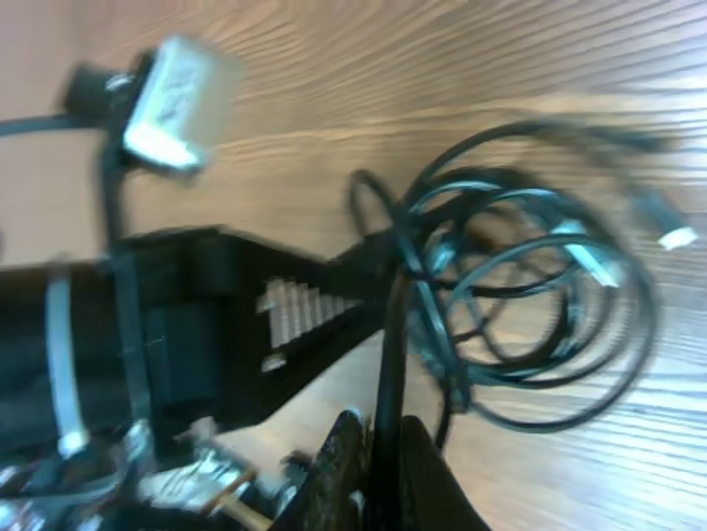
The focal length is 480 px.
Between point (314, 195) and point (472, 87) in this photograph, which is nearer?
point (472, 87)

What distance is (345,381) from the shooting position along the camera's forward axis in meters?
0.487

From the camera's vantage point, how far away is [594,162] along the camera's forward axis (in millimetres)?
279

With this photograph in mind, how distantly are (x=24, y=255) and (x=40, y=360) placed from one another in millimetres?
722

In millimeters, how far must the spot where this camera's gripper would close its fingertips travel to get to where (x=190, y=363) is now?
77

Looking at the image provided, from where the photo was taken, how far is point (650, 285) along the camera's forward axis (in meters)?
0.269

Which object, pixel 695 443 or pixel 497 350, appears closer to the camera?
pixel 695 443

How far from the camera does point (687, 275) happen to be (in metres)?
0.255

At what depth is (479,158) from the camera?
0.332 meters

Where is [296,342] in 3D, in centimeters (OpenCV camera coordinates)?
(-2.0, 2.8, 17.3)

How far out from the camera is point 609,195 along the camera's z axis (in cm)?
27.6

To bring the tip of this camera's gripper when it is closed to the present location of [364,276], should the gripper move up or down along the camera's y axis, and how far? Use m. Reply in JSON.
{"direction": "up", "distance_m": 0.030}

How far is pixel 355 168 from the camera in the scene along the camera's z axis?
41.8cm

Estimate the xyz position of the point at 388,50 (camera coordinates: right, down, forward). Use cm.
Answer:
(2.7, -16.7, 36.9)

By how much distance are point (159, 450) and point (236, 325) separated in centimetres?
4.2

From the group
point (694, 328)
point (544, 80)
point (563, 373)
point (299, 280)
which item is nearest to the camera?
point (299, 280)

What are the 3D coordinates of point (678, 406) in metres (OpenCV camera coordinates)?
(0.196, 0.085, 0.272)

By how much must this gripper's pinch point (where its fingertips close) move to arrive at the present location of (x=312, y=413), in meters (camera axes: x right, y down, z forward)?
(-0.052, 0.131, 0.444)

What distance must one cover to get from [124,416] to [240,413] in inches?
1.31

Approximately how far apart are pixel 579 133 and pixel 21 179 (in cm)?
76.6

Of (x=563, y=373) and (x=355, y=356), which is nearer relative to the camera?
(x=563, y=373)

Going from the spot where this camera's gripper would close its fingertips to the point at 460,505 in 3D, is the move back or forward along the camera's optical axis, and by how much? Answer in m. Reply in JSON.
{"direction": "back", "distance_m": 0.034}

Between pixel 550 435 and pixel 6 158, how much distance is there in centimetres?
78.9

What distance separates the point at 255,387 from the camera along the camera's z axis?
0.522 feet

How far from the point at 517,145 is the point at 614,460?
22.2 cm

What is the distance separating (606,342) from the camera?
0.969ft

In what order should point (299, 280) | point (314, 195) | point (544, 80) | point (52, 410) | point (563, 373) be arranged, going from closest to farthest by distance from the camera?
point (52, 410) < point (299, 280) < point (544, 80) < point (563, 373) < point (314, 195)
